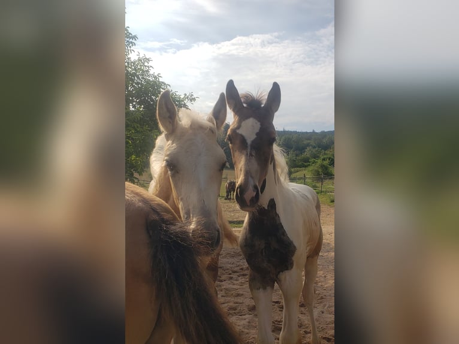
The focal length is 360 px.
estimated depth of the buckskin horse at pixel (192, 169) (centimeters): 116.7
